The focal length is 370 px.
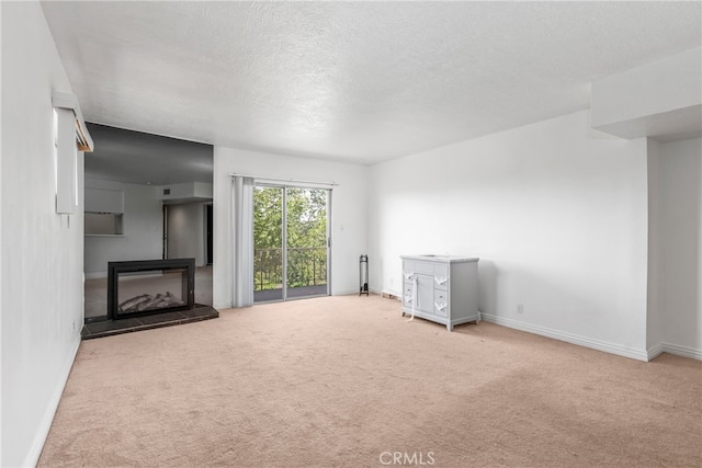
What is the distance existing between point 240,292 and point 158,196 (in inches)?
70.5

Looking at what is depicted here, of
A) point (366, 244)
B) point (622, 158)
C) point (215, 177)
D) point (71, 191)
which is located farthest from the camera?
point (366, 244)

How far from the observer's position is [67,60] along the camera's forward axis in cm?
276

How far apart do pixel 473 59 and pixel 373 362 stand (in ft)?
8.71

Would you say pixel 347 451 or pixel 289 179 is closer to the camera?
pixel 347 451

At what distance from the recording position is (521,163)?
14.7 feet

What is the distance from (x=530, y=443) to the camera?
208 centimetres

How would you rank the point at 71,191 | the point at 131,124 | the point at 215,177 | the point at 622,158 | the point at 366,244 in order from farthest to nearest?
the point at 366,244, the point at 215,177, the point at 131,124, the point at 622,158, the point at 71,191

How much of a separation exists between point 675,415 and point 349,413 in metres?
2.13

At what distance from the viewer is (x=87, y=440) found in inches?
82.6

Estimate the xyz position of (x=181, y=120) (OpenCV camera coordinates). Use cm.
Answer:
(-195, -131, 422)

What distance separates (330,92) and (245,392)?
2639mm

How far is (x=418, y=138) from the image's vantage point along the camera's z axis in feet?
16.6

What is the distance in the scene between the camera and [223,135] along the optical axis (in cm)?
489

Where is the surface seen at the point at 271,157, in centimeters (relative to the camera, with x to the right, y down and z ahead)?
(-130, -126, 600)

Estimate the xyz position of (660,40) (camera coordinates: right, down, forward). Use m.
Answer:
(2.10, -1.32, 2.49)

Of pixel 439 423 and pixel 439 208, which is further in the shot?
pixel 439 208

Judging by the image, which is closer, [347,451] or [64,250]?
[347,451]

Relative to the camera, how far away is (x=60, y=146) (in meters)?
2.41

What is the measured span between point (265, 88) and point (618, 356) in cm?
415

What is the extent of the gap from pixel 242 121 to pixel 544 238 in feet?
12.3

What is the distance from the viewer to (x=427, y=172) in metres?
5.80

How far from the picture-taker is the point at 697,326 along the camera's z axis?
3.44 metres
